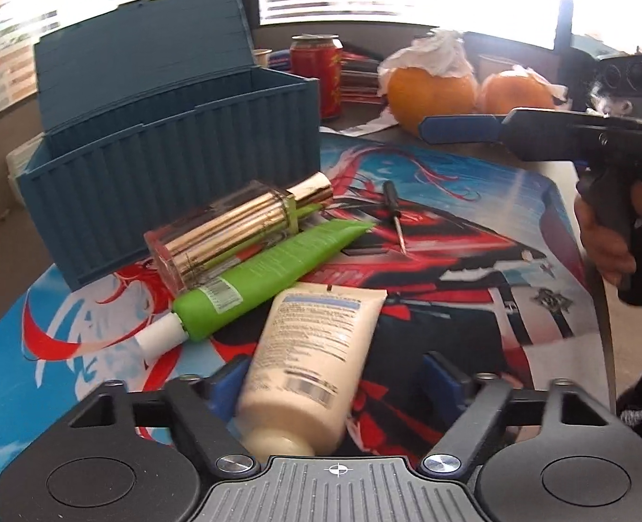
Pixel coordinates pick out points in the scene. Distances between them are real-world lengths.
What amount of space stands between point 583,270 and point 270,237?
22.5cm

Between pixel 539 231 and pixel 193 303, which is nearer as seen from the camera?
pixel 193 303

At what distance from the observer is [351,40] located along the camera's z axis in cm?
58.1

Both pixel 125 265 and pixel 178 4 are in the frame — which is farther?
pixel 178 4

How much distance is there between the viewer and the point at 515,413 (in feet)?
0.27

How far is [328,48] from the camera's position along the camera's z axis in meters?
0.38

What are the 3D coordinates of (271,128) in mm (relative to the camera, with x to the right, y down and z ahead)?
(-36, -95, 240)

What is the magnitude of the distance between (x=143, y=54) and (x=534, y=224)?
37.6cm

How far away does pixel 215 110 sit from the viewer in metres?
0.21

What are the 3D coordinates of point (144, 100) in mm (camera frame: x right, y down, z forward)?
(-160, -145, 269)

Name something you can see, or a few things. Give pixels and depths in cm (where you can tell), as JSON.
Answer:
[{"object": "cream tube", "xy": [313, 364]}, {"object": "gold bottle", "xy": [240, 227], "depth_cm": 21.1}, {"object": "small screwdriver", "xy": [396, 214], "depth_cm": 25.5}, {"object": "green tube", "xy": [263, 274], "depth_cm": 19.5}, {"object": "picture mat", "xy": [458, 241], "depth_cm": 23.8}]

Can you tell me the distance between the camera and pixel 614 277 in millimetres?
180

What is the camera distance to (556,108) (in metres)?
0.32

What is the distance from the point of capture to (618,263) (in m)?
0.17

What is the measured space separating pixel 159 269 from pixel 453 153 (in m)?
0.31

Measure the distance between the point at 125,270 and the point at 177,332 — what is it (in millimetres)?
95

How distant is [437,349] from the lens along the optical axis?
0.17 m

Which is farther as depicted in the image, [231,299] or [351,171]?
[351,171]
